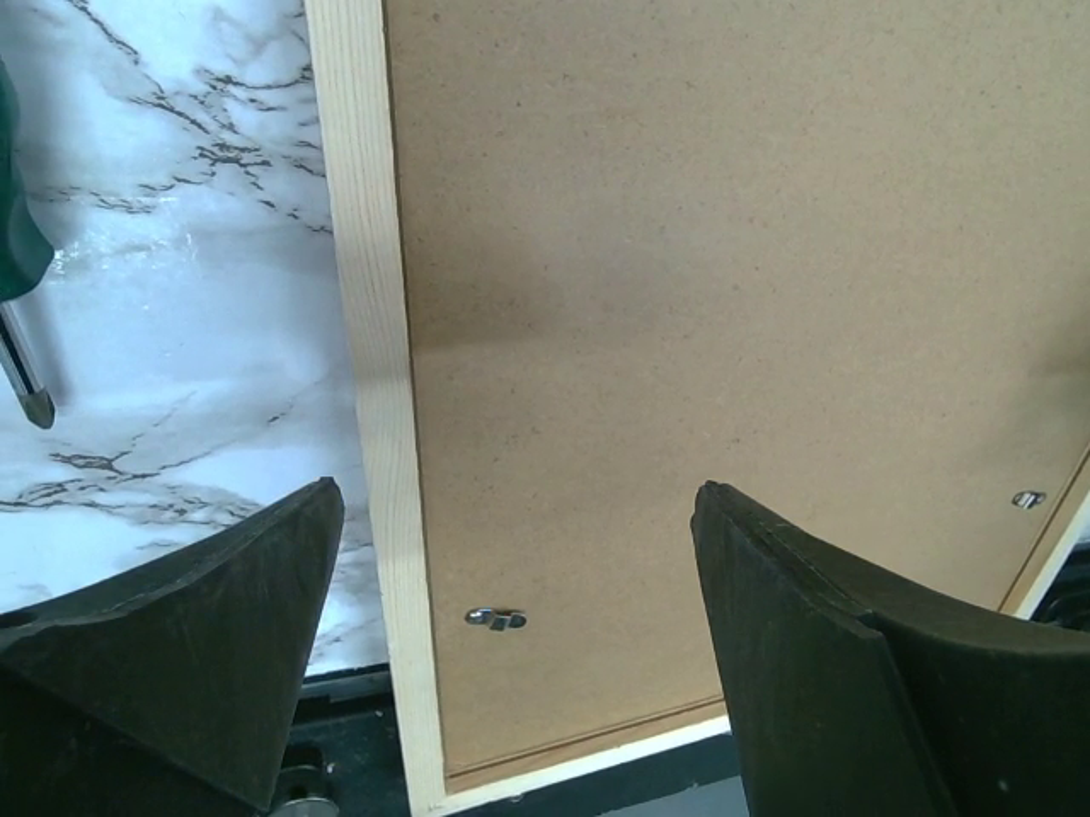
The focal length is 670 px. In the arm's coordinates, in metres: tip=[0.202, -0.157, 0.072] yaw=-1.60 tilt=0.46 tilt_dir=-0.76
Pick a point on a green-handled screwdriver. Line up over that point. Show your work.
Green-handled screwdriver: at (24, 247)
Going straight down, the gripper lands at: (468, 392)
Offset right in the image: about -0.091 m
Offset up in the image: about 0.053 m
Image right, in the arm's axes = (cos(yaw), sin(yaw)) = (cos(-1.60), sin(-1.60)) = (-0.029, -1.000)
Image up, in the arm's axes = (-sin(yaw), cos(yaw)) = (1.000, -0.029)
Move = offset right * image right + offset up * image up = -0.091 * (-0.029, -1.000) + 0.053 * (1.000, -0.029) = (0.056, 0.089) m
Goal = tip + move = (0.202, -0.157) + (0.056, 0.089) = (0.258, -0.068) m
Length of the move = sqrt(0.056^2 + 0.089^2) = 0.105 m
Lined up already (within 0.02 m)? 0.105 >= 0.02, so no
